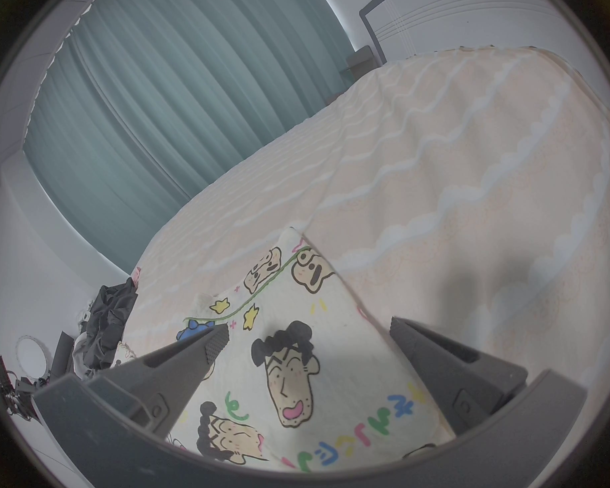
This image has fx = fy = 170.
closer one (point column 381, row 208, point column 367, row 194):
Point column 381, row 208.
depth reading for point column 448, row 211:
9.8 cm.
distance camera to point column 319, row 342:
9.0 cm.
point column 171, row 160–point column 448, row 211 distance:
162.4 cm.
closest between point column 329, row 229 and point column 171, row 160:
Point column 329, row 229.
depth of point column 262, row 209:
27.0 cm.
